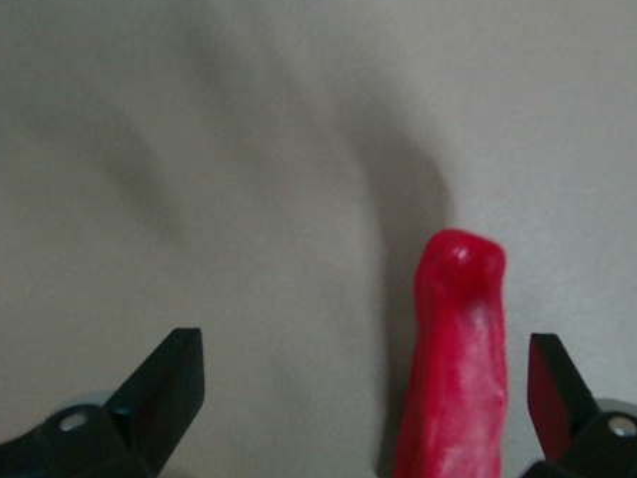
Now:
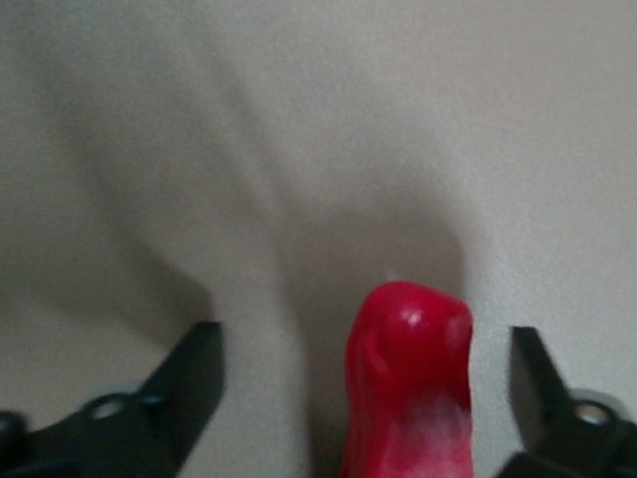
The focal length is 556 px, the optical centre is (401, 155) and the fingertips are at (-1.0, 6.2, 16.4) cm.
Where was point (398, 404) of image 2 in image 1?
[451, 313]
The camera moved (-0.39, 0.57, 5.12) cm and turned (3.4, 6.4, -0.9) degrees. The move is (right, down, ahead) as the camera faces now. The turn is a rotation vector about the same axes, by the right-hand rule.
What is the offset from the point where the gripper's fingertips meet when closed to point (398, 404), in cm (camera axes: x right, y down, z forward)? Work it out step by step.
In image 1: (451, 313)
Lens distortion: small
Without the rotation = (451, 313) rotated by (-3.4, -6.4, 0.9) degrees = (386, 349)
Shift in y = 349 − 404 = -55 px
Pixels from centre = 349 − 155 = 194 px
Depth = (focal length × move down − pixels from centre × move ahead) / shift = (556 × 0.57 − 194 × 5.12) / (-55) = (316.92 − 993.28) / (-55) = -676.36 / (-55) = 12.3 cm
Right of the camera = (x − centre x) × depth / focal length = (398 − 401) × 12.3 / 556 = -0.1 cm
Down from the camera = (y − centre y) × depth / focal length = (404 − 155) × 12.3 / 556 = 5.5 cm
From the fingertips = (right, down, depth) − fingertips = (-0.1, 5.5, 12.3) − (-1.0, 6.2, 16.4) = (0.9, -0.7, -4.1) cm
Between the fingers? maybe
